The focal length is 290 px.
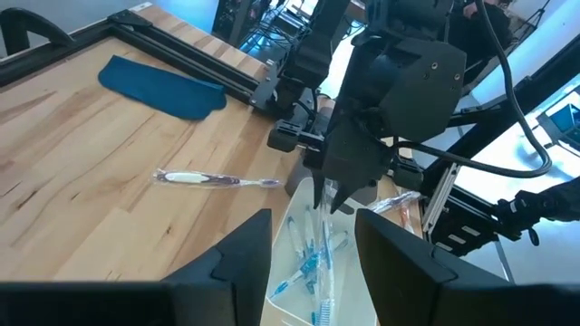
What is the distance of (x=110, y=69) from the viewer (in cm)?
51.0

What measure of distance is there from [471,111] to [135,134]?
570mm

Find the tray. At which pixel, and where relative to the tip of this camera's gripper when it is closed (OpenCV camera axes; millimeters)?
(354, 282), offset (83, 154, 323)

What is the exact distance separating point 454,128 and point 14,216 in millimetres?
684

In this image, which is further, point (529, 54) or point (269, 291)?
point (529, 54)

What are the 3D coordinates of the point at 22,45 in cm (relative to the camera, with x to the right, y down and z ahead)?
(-44.6, -19.9, 48.1)

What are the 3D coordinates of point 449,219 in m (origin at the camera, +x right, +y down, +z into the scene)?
(0.370, 0.127, 0.688)

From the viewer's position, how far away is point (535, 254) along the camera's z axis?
2.291 m

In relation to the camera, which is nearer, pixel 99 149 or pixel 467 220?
pixel 99 149

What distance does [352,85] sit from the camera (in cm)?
30.1

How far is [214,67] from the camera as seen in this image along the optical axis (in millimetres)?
627

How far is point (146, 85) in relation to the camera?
52.1cm

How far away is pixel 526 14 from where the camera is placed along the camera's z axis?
3.487 metres

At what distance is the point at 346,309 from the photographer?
1.330 feet

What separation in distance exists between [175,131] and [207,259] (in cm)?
46.2

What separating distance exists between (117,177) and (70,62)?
0.815ft

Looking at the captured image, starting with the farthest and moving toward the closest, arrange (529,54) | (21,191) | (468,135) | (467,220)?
1. (529,54)
2. (467,220)
3. (468,135)
4. (21,191)

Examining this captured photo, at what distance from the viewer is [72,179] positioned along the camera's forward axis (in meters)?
0.367
